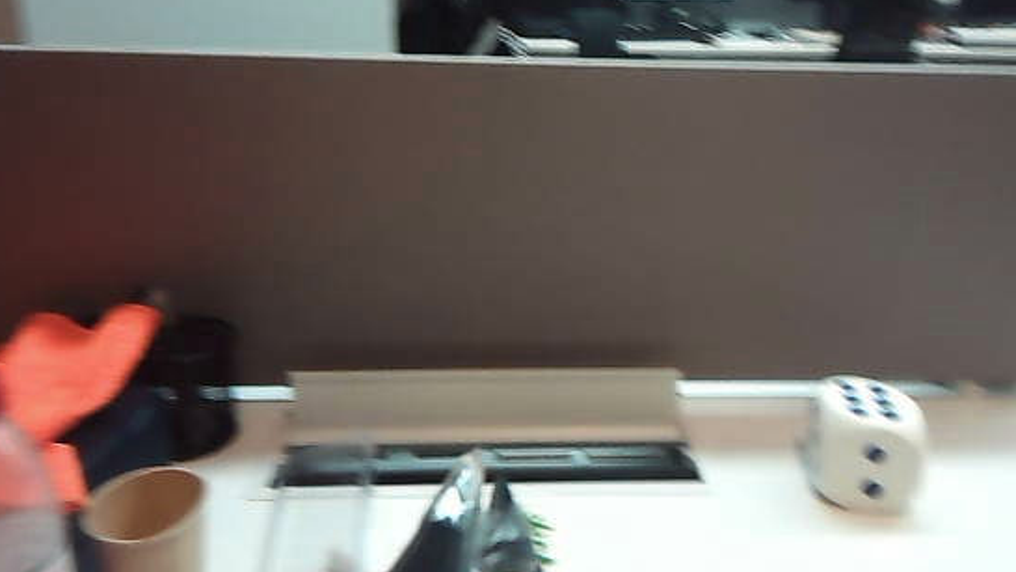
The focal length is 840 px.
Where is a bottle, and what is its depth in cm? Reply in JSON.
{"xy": [10, 563], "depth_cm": 43.5}
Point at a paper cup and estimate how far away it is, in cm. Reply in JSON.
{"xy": [142, 517], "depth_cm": 56.9}
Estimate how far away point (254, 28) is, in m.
1.34
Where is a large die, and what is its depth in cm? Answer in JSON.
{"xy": [862, 446], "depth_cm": 69.5}
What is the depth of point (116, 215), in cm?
77.2
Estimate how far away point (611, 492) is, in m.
0.72
